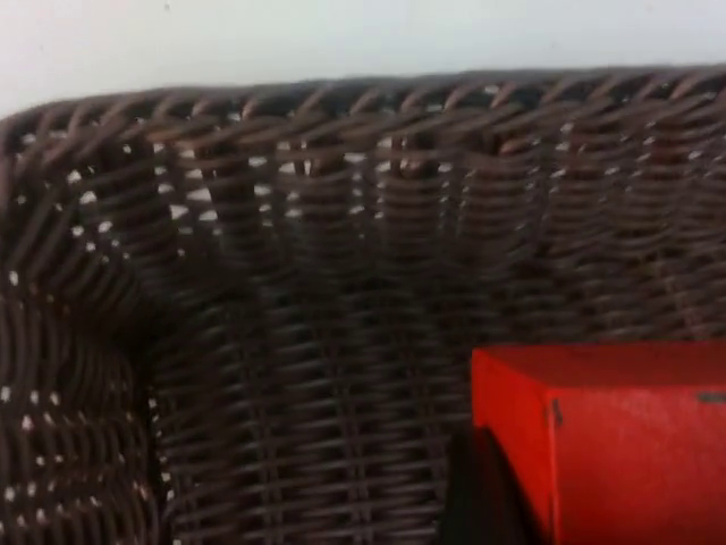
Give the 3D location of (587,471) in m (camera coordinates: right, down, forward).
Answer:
(0.026, 0.022, 0.082)

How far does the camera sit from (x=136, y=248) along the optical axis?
0.572ft

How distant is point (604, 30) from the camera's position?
258mm

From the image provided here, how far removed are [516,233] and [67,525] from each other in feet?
0.445

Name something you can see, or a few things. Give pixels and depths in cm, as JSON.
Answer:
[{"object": "red cube", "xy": [608, 436], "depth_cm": 8.3}]

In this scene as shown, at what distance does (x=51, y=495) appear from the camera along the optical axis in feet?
0.477

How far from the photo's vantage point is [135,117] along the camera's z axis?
15.1 centimetres

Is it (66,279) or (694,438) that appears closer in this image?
(694,438)

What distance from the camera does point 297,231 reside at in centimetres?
18.4

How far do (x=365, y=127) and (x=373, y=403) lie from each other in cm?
7.8

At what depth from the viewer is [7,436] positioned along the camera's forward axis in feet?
0.448

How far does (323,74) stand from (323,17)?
0.023 metres

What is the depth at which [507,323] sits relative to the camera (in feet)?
0.678

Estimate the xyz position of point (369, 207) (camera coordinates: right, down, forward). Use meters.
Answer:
(0.000, -0.020, 0.180)

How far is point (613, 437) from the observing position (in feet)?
0.271

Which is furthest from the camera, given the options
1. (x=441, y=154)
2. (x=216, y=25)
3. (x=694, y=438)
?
(x=216, y=25)

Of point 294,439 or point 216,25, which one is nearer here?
point 294,439

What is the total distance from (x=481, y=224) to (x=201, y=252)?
7.7cm
